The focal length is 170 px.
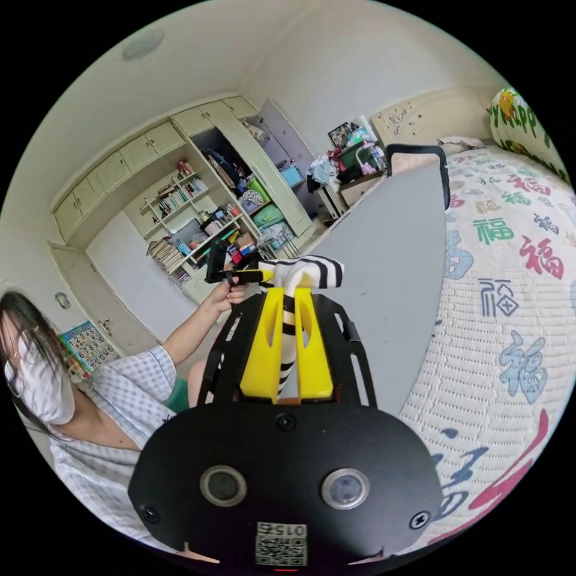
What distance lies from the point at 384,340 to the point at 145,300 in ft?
9.440

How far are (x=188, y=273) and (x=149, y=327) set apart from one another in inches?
46.08

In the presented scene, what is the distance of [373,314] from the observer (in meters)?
0.253

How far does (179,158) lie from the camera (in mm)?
1732

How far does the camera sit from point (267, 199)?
7.301 feet

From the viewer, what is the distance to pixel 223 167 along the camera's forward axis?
182.0 centimetres

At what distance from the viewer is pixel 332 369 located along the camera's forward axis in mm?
66

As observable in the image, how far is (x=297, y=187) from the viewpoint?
2.592 meters

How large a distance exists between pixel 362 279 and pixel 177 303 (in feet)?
8.786

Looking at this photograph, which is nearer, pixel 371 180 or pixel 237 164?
pixel 371 180

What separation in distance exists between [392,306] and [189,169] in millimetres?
3023

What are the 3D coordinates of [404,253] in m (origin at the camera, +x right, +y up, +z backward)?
(0.249, 0.082, -0.309)

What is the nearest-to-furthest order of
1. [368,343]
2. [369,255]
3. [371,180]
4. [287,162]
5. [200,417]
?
[200,417], [368,343], [369,255], [371,180], [287,162]

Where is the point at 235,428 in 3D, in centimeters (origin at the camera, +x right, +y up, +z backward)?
(-1.7, -4.3, -4.1)

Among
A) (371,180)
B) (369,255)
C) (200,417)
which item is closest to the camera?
(200,417)

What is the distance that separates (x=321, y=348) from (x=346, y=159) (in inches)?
85.04

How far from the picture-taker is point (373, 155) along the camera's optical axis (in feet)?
4.105

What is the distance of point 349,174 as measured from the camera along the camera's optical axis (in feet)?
5.083

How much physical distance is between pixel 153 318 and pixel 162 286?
0.526 meters

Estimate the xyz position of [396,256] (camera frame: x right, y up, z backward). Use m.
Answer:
(0.234, 0.076, -0.319)

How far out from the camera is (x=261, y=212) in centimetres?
227.1

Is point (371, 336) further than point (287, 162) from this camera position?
No

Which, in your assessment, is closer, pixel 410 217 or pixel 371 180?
pixel 410 217
